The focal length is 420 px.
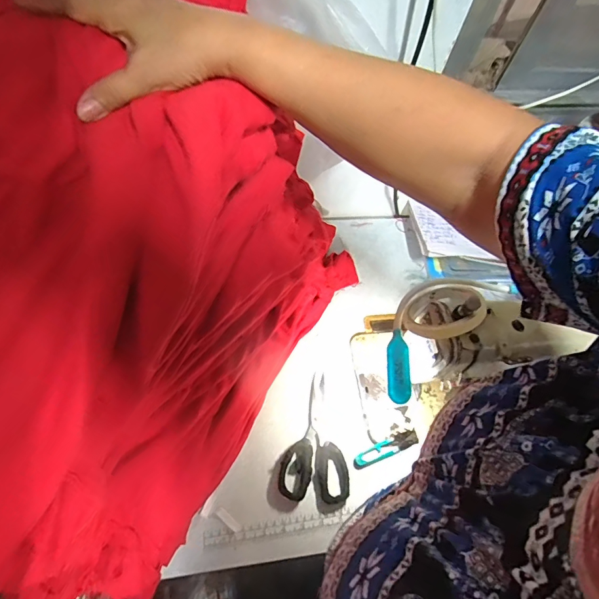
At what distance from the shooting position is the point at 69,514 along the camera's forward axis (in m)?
0.282

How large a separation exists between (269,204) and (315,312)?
0.956 feet

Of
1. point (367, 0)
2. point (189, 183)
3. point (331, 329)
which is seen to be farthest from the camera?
point (331, 329)

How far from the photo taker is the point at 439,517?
287 millimetres

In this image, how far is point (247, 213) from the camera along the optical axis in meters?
0.401

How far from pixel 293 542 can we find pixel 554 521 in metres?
0.407

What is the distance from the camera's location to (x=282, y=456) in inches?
23.02

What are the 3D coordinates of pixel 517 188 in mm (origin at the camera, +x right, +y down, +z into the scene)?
(139, -71, 266)

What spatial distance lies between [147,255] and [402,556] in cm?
26.1

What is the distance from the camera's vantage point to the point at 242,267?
16.67 inches

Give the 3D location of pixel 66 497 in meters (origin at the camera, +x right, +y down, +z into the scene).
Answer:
(-0.156, 0.133, 0.280)

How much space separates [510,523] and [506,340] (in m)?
0.278

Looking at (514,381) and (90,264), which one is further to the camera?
(514,381)

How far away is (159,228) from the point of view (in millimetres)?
291

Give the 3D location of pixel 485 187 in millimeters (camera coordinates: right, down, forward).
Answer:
(127, -76, 285)

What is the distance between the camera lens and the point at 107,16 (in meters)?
0.300

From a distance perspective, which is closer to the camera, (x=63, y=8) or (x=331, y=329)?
(x=63, y=8)

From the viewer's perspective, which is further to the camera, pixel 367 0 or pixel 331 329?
pixel 331 329

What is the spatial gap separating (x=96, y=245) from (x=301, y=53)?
19.8cm

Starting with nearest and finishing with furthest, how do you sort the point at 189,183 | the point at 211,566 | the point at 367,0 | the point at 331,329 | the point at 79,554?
the point at 189,183 → the point at 79,554 → the point at 367,0 → the point at 211,566 → the point at 331,329

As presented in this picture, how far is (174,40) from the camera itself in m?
0.295

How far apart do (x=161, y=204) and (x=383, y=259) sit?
52.9 centimetres

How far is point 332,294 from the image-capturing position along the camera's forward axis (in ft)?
2.290
